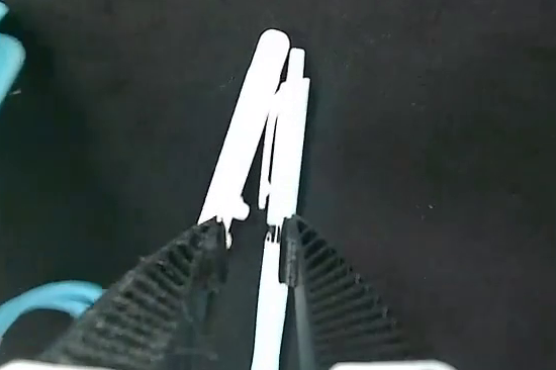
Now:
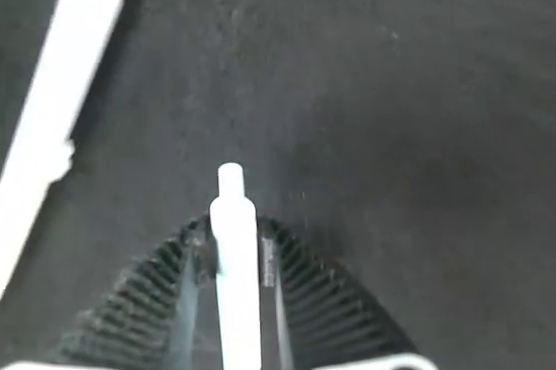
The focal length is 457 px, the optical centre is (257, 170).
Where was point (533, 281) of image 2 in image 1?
out of view
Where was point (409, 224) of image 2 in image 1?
[519, 182]
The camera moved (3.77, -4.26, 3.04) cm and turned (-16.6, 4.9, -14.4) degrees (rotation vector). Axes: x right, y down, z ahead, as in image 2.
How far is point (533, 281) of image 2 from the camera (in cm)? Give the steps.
In image 1: out of view, so can't triangulate
Estimated depth ≈ 16.1 cm
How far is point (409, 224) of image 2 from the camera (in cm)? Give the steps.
In image 1: (519, 182)
Lens distortion: small
With the camera's turn undone = (519, 182) rotated by (16.6, -4.9, 14.4) degrees = (478, 110)
Shift in y = 110 − 224 = -114 px
Pixels from centre = 110 − 170 = -60 px
Depth = (focal length × move down − pixels from centre × move ahead) ÷ shift = (457 × (-4.26) − (-60) × 3.04) ÷ (-114) = (-1946.82 − (-182.4)) ÷ (-114) = -1764.42 ÷ (-114) = 15.5 cm
